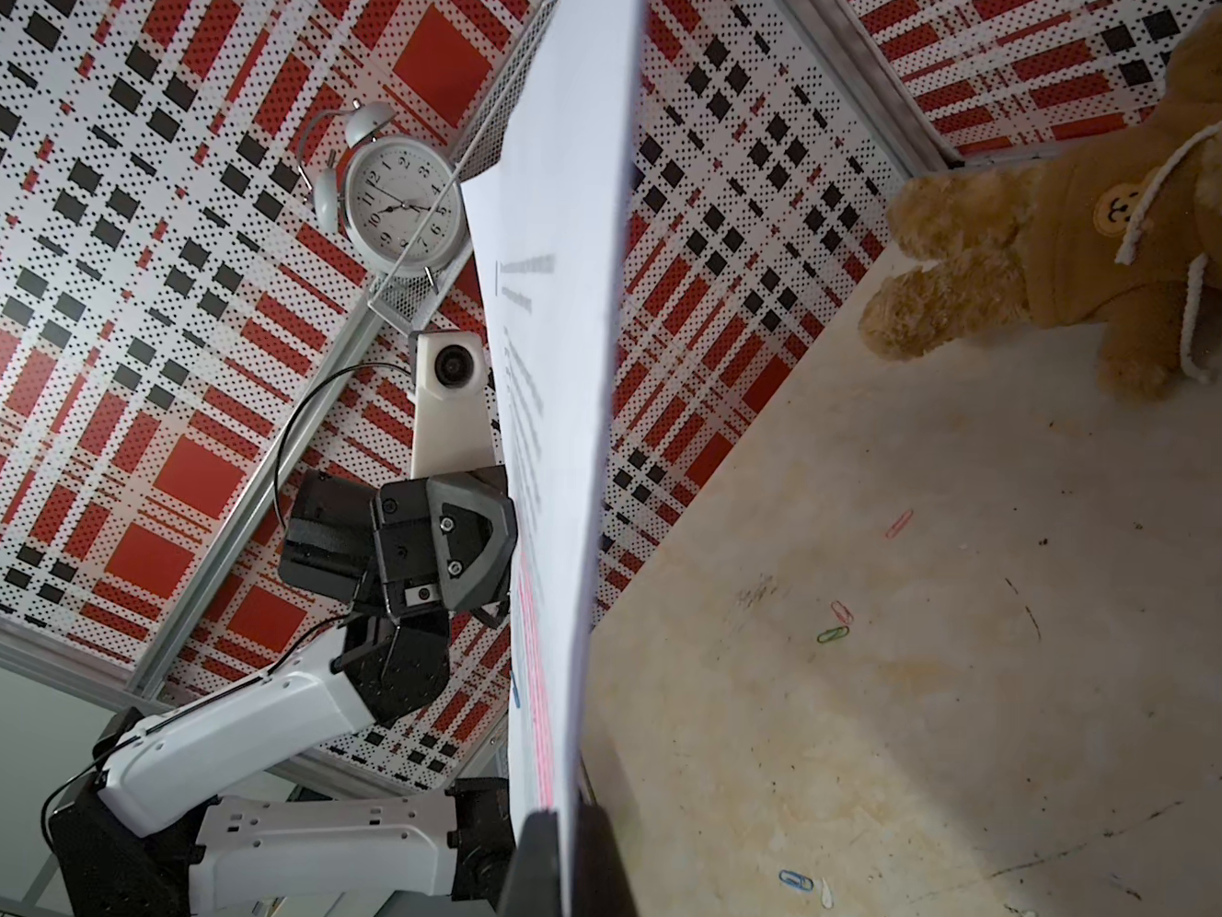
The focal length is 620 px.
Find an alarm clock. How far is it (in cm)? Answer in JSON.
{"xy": [374, 202], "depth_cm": 55.3}
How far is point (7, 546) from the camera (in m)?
0.667
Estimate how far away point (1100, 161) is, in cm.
40.6
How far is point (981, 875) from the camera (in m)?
0.351
